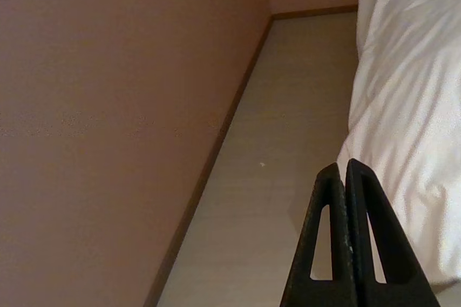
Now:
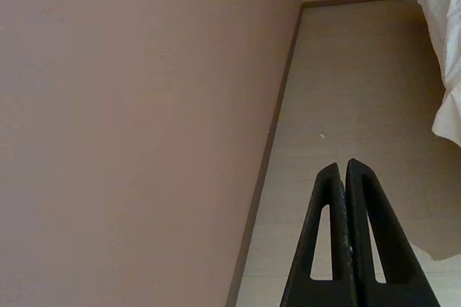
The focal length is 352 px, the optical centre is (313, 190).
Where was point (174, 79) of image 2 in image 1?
[28, 133]
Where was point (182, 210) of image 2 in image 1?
[39, 275]
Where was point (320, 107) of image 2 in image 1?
[267, 131]
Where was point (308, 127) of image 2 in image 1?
[250, 153]
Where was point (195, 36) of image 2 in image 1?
[70, 79]
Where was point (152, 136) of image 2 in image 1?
out of view
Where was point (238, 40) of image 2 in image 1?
[153, 71]
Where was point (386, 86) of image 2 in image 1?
[338, 108]
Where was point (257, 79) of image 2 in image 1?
[186, 108]
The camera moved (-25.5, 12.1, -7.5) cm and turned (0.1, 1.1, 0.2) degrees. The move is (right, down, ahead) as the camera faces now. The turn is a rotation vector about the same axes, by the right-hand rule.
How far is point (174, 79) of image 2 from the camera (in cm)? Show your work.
Same point in image 1: (28, 133)
Lens distortion: too large to triangulate
Estimated depth ~ 69.7 cm
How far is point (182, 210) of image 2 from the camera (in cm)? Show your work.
Same point in image 1: (39, 275)
Lens distortion: too large to triangulate
Estimated depth ~ 71.1 cm
